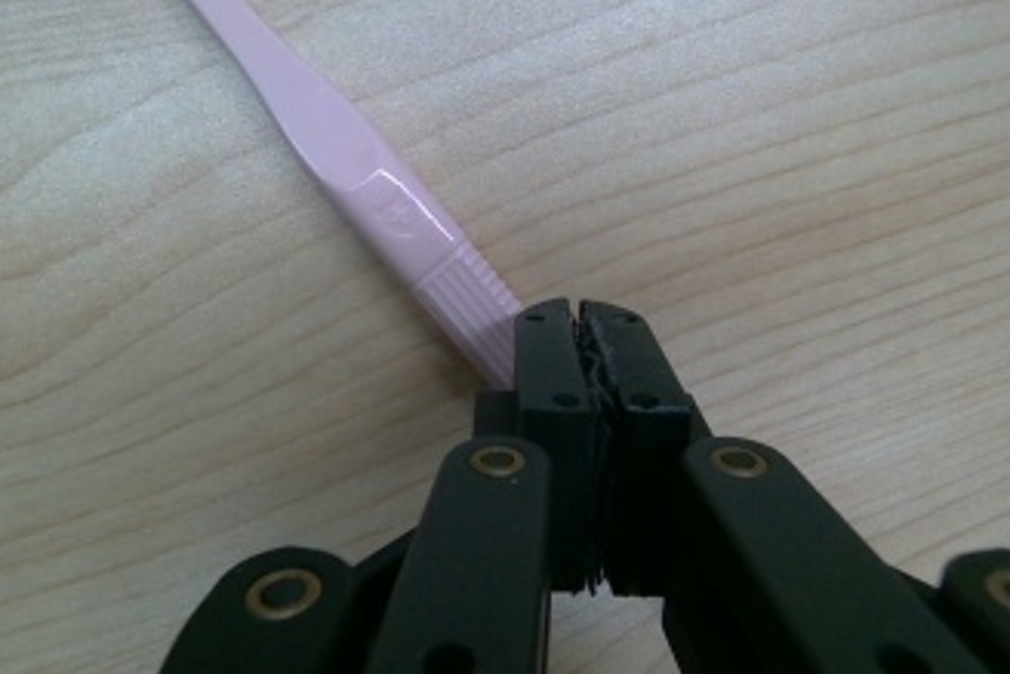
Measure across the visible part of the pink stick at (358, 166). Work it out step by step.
Real span ≈ 1.2 cm
Endpoints: (329, 191), (386, 144)
Span in the image = √((386 - 329)² + (191 - 144)²) = 74 px
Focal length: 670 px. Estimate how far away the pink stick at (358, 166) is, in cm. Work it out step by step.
Distance from the camera = focal length × real span / span in the image = 670 × 1.2 / 74 = 10.9 cm
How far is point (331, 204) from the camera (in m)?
0.11
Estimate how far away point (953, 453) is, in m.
0.13
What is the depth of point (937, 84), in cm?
12.1
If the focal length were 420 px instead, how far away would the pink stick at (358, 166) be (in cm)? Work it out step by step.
Distance from the camera = focal length × real span / span in the image = 420 × 1.2 / 74 = 6.8 cm
